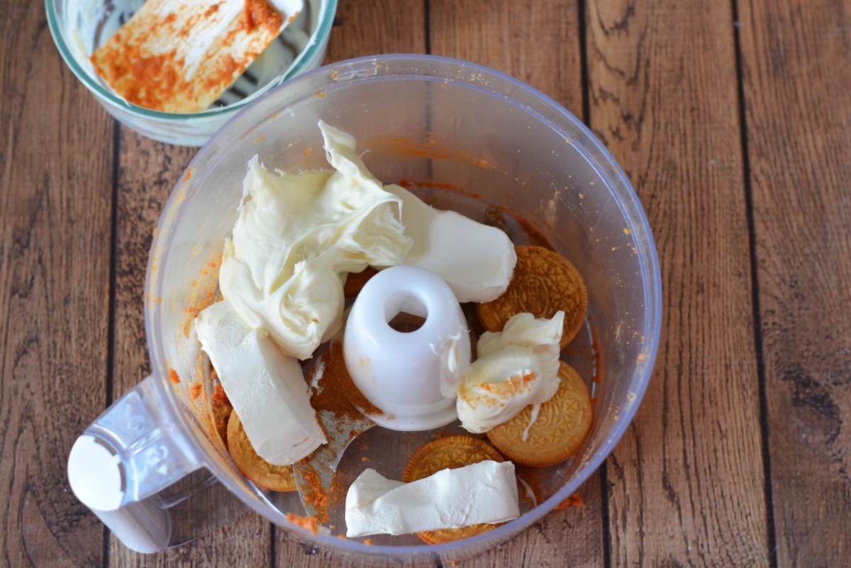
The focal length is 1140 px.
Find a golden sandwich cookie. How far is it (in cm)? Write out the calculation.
Pixel: (540, 293)
Opposite edges: (476, 306), (583, 285)
Apparent size = sqrt((583 - 476)^2 + (306 - 285)^2) = 109 px
True size ≈ 4.5 cm
Distance from the camera = focal length * true size / apparent size = 1140 * 4.5 / 109 = 47.1 cm
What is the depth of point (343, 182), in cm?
44.3
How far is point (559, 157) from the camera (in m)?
0.458
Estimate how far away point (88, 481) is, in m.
0.407
